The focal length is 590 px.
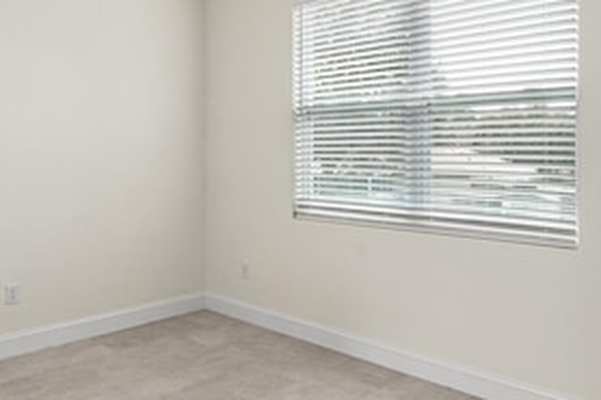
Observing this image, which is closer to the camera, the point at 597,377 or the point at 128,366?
the point at 597,377

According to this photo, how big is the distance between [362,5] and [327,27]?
0.31m

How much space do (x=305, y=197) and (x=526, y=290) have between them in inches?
61.5

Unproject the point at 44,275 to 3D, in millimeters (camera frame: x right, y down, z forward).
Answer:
(-1664, 478, 3745)

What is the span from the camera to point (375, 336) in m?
3.66

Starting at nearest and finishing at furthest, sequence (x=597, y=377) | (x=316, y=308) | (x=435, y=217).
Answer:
1. (x=597, y=377)
2. (x=435, y=217)
3. (x=316, y=308)

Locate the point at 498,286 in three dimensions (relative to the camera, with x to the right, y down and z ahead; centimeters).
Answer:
(98, 42, 311)

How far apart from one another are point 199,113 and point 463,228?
234 centimetres

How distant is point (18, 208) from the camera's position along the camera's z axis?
141 inches

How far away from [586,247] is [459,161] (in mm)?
751

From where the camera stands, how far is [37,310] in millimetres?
3729

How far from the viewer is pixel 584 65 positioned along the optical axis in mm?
2747

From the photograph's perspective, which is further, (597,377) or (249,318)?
(249,318)

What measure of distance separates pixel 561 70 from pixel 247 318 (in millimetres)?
2730

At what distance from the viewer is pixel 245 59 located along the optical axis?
432 centimetres

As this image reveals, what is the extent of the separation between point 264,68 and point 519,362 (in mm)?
2472

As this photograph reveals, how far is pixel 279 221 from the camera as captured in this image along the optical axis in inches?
165

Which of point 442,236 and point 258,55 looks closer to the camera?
point 442,236

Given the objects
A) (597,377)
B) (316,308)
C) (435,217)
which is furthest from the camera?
(316,308)

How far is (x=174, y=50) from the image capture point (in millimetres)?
4391

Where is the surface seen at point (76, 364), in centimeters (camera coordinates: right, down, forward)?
(-134, 96, 351)

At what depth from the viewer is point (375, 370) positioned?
11.6 feet

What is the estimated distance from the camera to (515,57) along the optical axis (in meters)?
2.97
